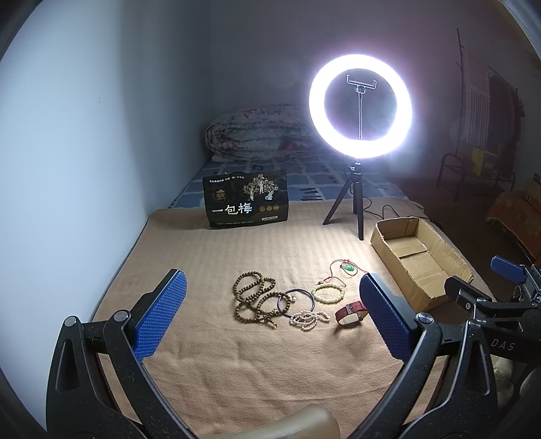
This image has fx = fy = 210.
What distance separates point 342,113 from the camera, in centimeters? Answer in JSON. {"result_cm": 43.5}
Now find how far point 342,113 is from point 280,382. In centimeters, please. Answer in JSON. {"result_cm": 55.2}
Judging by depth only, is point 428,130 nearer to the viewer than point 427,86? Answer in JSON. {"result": false}
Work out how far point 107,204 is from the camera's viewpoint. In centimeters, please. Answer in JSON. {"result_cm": 42.2}
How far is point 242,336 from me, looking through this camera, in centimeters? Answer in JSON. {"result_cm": 31.2}
